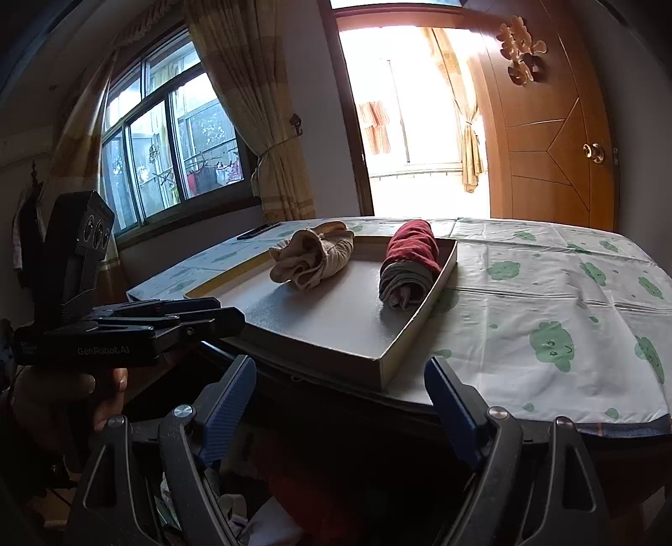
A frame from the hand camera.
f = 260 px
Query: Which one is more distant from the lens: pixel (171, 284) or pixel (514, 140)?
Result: Pixel (514, 140).
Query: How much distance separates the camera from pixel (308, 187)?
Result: 125 centimetres.
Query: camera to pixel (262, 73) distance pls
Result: 92 centimetres.
